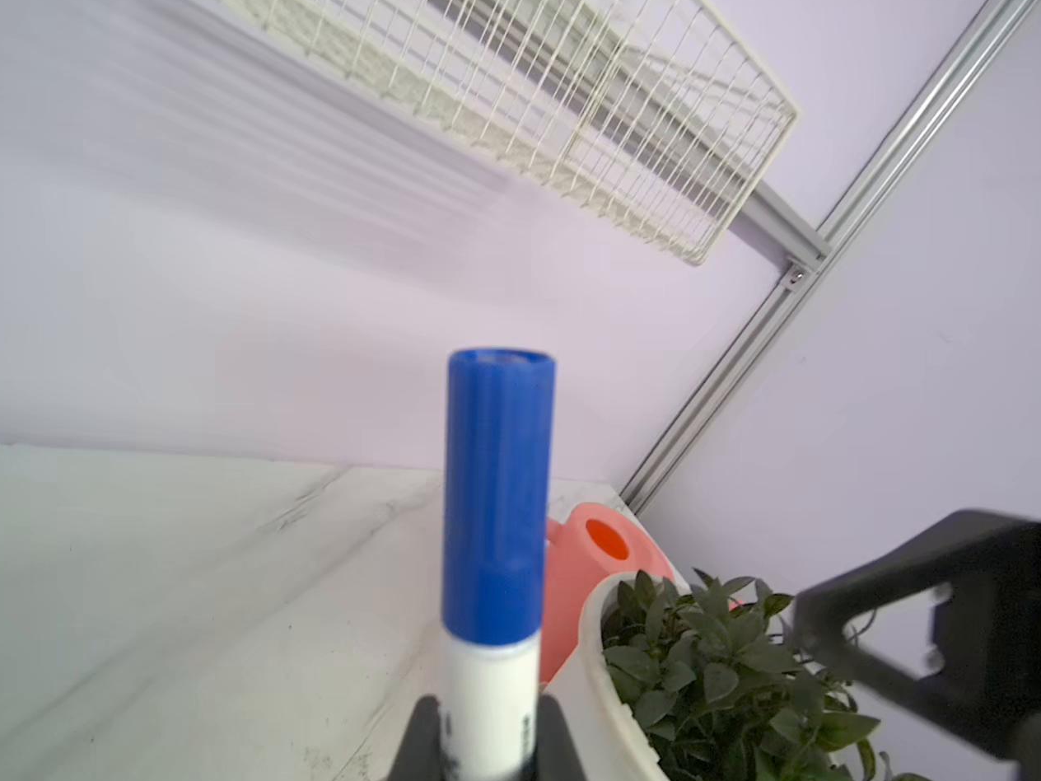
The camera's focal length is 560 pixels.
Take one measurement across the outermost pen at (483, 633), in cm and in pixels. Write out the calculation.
True size: about 1.2 cm
Endpoints: (444, 632), (540, 635)
Size in pixels = sqrt((540 - 444)^2 + (635 - 632)^2) = 96 px
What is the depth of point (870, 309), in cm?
64.1
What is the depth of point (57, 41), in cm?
26.7
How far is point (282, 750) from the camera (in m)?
0.310
